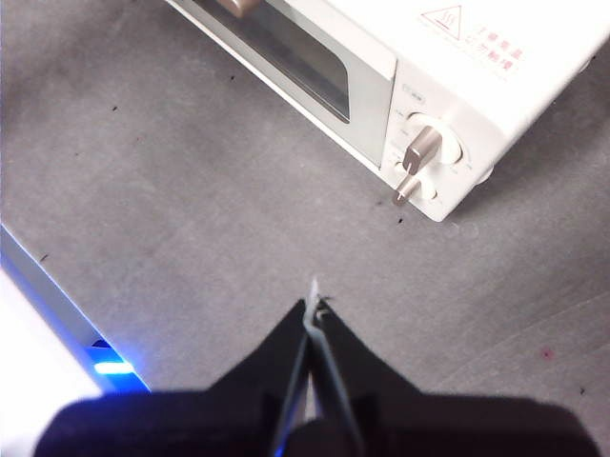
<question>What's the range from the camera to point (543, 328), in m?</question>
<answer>0.358 meters</answer>
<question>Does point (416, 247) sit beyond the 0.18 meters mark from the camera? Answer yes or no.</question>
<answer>Yes</answer>
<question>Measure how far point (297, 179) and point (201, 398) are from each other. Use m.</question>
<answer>0.353 meters</answer>
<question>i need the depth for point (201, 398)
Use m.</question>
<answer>0.057 meters</answer>
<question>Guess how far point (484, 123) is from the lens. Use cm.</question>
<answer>19.4 centimeters</answer>
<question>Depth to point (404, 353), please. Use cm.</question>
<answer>36.4 centimeters</answer>
